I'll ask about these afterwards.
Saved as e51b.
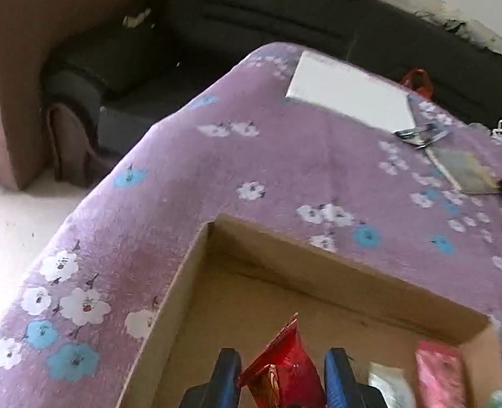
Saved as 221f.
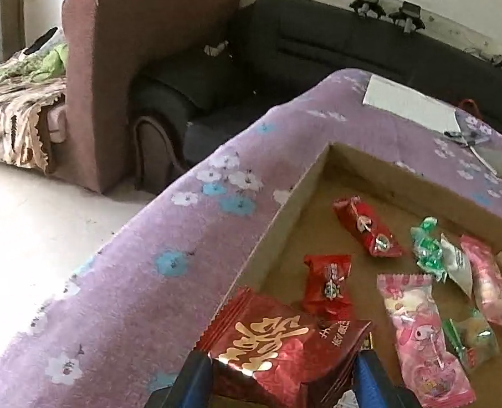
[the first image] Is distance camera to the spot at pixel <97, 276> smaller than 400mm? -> Yes
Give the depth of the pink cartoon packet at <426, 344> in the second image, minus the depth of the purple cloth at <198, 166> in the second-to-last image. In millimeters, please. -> -100mm
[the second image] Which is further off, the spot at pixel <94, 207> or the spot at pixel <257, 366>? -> The spot at pixel <94, 207>
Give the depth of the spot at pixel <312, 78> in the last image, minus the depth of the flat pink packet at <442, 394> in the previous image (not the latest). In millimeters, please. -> 1272mm
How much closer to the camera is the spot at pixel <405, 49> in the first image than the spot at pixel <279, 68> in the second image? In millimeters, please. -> 283mm
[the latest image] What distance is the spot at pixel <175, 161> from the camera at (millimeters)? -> 1324mm
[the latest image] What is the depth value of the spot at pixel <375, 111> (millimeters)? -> 497mm
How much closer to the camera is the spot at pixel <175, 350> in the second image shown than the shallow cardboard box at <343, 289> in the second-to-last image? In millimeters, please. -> 33mm
